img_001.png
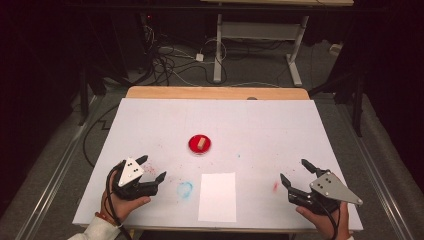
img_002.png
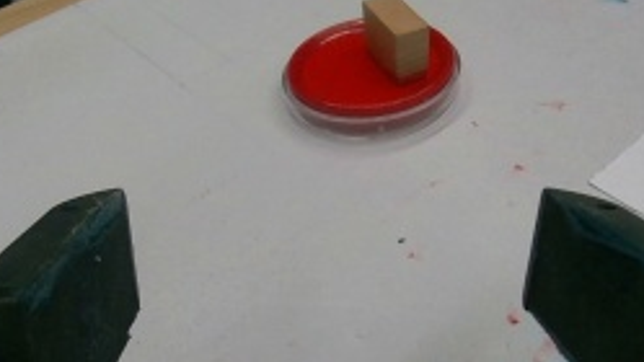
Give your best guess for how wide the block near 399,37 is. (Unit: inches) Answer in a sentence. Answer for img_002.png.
Side to side, the width of the block near 399,37 is about 0.9in.
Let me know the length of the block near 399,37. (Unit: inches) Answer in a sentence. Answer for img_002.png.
Along its longest axis, the block near 399,37 measures 1.6in.
